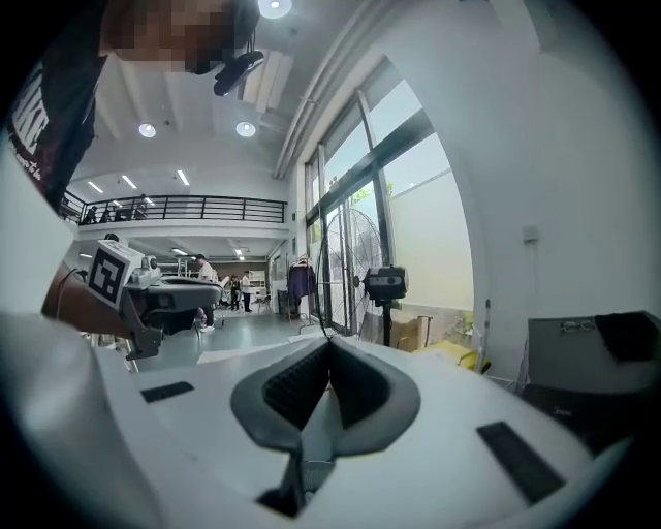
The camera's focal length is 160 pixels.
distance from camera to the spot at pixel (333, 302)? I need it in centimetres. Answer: Approx. 295.1 centimetres.
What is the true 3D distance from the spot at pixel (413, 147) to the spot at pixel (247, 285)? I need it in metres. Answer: Approx. 6.033 metres.
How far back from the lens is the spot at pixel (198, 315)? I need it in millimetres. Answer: Approx. 207 millimetres.
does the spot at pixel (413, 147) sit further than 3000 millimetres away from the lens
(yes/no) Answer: No.
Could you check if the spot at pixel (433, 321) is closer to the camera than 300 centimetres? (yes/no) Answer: Yes.
